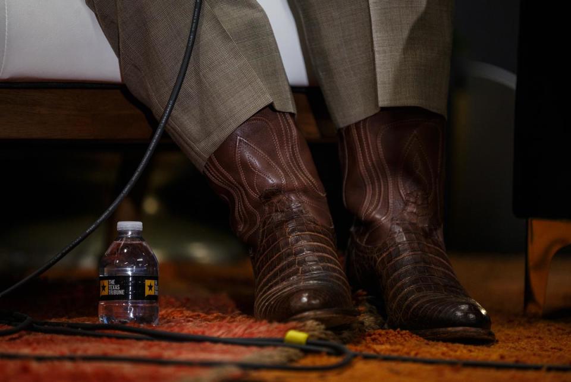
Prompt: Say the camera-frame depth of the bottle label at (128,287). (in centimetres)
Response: Roughly 100.4 cm.

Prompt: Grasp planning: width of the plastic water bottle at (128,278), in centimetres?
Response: Roughly 6.8 cm.

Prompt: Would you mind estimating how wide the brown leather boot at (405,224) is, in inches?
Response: Roughly 4.4 in.

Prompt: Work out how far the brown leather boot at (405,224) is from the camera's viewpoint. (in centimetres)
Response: Roughly 106.4 cm.

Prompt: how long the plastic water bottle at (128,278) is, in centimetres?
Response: Roughly 11.7 cm.

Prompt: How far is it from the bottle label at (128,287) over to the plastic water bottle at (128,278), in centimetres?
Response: Roughly 1.0 cm.

